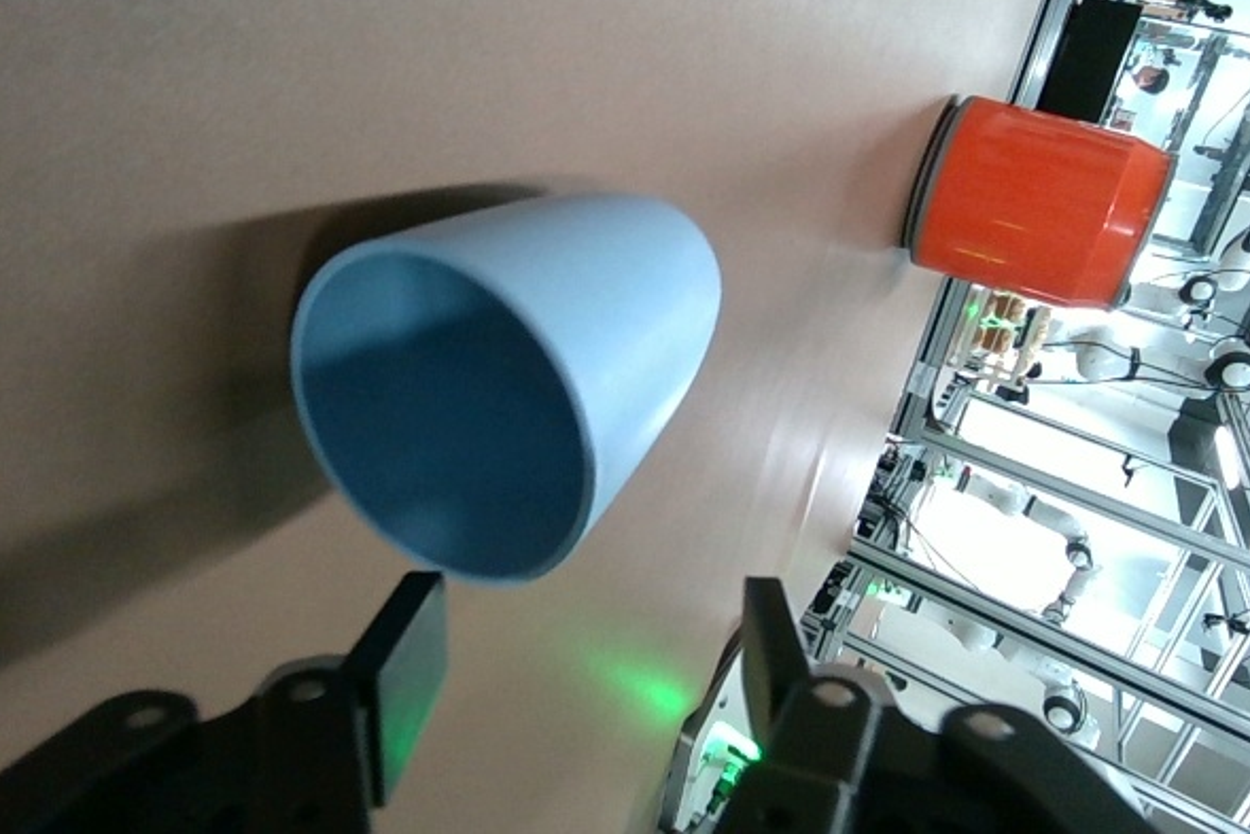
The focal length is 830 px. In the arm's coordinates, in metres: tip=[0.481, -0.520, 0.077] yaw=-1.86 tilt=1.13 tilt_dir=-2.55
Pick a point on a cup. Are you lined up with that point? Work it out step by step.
Cup: pixel (501, 378)
Where the gripper would land if it went straight down: (428, 551)
Gap right in the image ≈ 0.053 m
Gap up in the image ≈ -0.001 m
Image right, in the arm's axes = (cos(yaw), sin(yaw)) = (cos(-1.86), sin(-1.86)) = (-0.285, -0.958)
Image up, in the arm's axes = (-sin(yaw), cos(yaw)) = (0.958, -0.285)
Move = gap right × image right + gap up × image up = 0.053 × (-0.285, -0.958) + (-0.001) × (0.958, -0.285) = (-0.016, -0.050) m
Target = tip + move = (0.481, -0.520) + (-0.016, -0.050) = (0.465, -0.570) m
Distance to move = √((-0.016)² + (-0.050)²) = 0.052 m
Lined up (within 0.02 m)? 0.052 ≥ 0.02, so no
